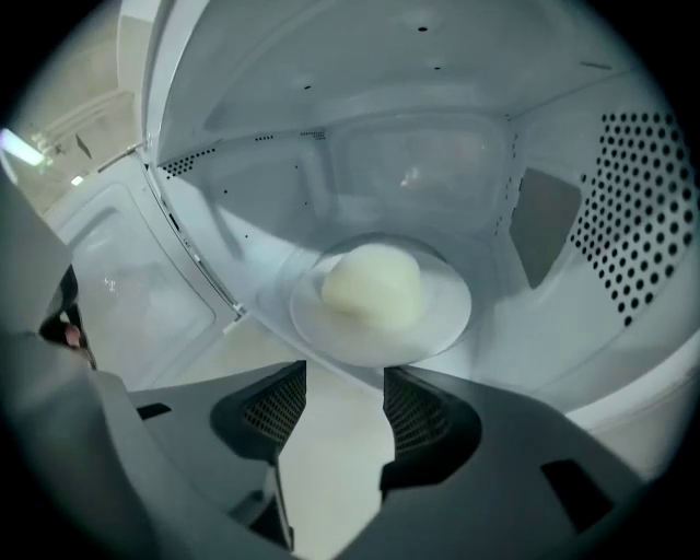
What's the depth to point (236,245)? It's roughly 18.5 cm from the lens.
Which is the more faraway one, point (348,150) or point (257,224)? Point (348,150) sits farther back.
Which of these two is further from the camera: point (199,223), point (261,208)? It would be point (261,208).
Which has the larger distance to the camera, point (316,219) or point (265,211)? Point (316,219) is farther.
